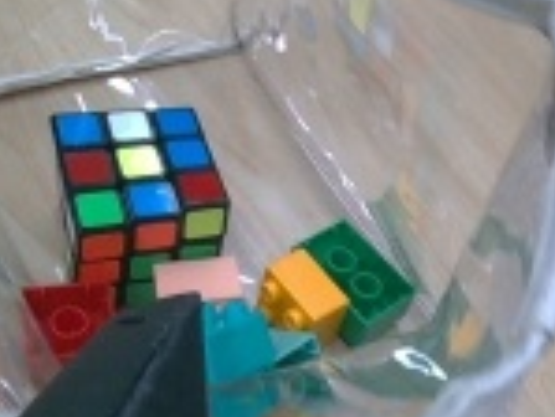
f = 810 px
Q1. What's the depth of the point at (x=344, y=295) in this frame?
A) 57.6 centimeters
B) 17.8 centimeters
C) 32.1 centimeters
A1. C

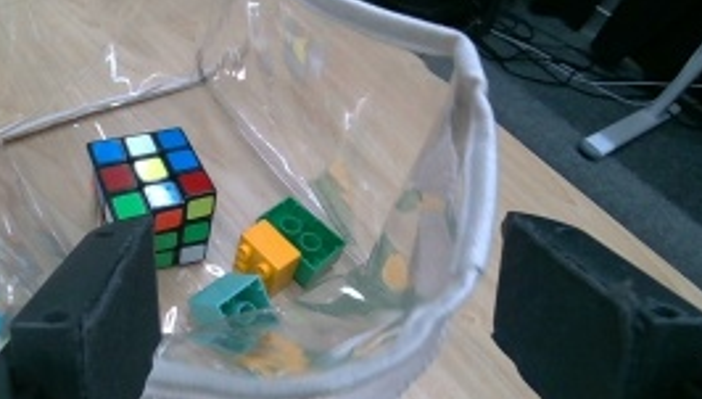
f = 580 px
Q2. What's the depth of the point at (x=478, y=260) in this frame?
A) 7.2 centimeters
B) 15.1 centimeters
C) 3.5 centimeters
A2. B

